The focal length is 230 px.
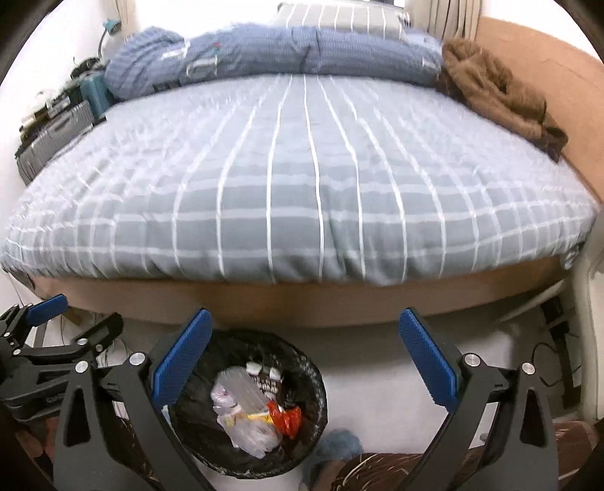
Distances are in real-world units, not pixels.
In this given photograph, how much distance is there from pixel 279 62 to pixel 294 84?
0.766 ft

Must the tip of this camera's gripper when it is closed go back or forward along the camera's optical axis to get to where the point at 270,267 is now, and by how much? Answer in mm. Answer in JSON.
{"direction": "forward", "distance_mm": 88}

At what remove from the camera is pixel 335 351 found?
0.600 meters

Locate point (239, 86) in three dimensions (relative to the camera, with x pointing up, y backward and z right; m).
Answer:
(0.509, -0.592, -0.218)

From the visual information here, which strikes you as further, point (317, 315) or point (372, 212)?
point (317, 315)

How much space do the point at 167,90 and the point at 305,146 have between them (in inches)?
38.33

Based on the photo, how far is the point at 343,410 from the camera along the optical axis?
49.5 centimetres

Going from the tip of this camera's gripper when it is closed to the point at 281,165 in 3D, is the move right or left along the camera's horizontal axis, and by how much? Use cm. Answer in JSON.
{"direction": "left", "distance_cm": 2.9}

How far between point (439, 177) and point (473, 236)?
8.8cm

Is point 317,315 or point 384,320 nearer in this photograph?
point 317,315

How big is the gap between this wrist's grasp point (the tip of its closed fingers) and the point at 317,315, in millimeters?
239

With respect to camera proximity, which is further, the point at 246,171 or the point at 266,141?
the point at 266,141

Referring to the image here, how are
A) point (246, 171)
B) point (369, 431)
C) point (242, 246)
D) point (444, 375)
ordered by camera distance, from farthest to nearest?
point (369, 431) → point (246, 171) → point (242, 246) → point (444, 375)

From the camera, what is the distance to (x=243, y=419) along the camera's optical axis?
38.8 centimetres

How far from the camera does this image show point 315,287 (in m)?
0.286

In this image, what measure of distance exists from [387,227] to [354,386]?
507 millimetres

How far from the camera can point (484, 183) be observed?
9.93 inches

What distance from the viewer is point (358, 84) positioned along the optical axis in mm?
620

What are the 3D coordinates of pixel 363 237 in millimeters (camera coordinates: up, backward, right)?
(8, -220, 54)

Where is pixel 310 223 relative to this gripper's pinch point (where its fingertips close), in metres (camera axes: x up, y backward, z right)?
(0.057, -0.086, 0.001)

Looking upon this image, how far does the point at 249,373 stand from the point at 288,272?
1.141 feet

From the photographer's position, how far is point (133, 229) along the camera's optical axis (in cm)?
20.6

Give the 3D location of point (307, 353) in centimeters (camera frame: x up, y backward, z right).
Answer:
(-29.6, -59.6, -0.1)

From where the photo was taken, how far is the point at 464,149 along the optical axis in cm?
32.0

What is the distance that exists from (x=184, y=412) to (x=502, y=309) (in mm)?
1032

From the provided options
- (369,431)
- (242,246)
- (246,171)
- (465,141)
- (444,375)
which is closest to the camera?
(444,375)

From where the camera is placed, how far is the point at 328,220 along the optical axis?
0.717ft
